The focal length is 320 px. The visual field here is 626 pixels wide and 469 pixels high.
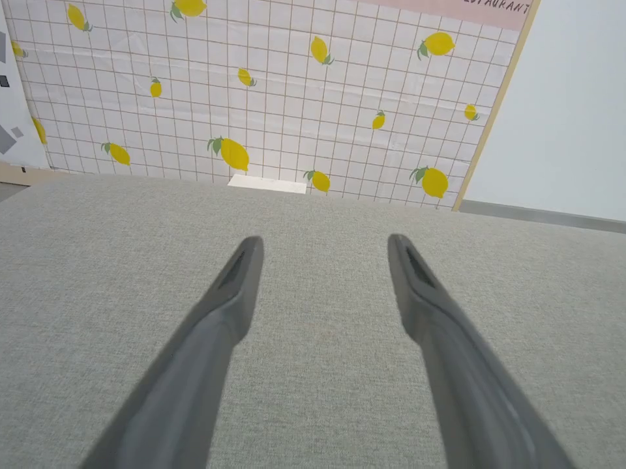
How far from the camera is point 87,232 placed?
0.30 m

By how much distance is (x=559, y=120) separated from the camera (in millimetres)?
1013

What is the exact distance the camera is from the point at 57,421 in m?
0.17

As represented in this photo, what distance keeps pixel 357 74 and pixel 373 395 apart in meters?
0.78

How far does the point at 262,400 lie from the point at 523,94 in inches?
46.55

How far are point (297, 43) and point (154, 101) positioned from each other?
416mm

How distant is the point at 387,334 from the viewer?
239mm

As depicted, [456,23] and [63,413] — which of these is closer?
[63,413]

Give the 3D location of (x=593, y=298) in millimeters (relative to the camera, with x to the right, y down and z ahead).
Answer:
(277, 64, 306)

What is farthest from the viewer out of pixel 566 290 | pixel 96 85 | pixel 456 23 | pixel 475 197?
pixel 475 197

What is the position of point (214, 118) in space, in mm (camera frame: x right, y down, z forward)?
(-271, -321, 863)

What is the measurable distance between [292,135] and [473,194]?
28.86 inches

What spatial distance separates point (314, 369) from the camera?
20.9 centimetres

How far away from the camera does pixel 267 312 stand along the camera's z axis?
0.24 m

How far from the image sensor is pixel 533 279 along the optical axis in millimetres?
320

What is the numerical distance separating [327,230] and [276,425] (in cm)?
21.0

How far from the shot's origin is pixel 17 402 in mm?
173

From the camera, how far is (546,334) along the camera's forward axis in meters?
0.26

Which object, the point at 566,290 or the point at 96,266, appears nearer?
the point at 96,266

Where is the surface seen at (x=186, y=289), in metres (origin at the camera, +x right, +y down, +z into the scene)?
(-0.101, 0.043, 0.253)

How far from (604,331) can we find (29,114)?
1.30m

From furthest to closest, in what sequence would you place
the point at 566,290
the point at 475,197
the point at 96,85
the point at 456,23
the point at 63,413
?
the point at 475,197 > the point at 96,85 > the point at 456,23 > the point at 566,290 > the point at 63,413
